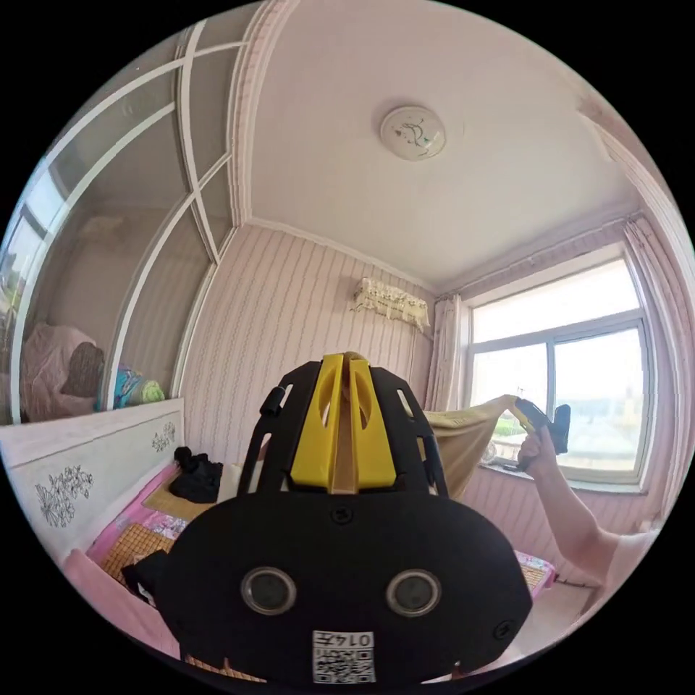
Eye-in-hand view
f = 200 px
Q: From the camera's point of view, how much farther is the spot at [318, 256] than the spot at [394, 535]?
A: 188cm.
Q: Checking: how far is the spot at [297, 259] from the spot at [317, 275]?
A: 25cm.
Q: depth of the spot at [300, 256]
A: 184cm.
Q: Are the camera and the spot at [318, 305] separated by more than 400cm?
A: No.
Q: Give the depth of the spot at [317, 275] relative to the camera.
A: 191cm.
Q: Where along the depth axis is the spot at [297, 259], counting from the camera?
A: 182cm.
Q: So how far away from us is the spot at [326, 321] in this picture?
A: 192cm.
